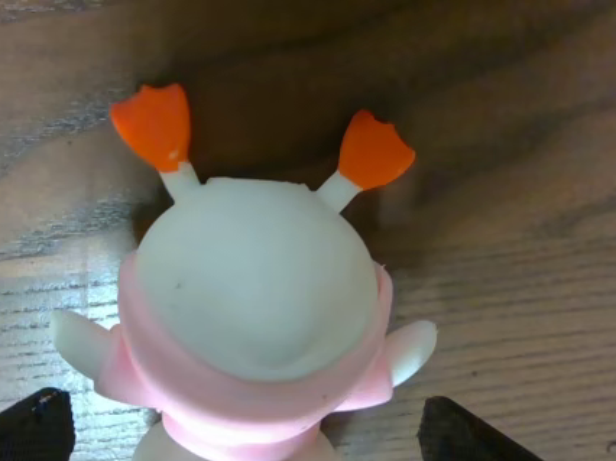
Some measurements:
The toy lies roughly 0.030 m from the fingertips.
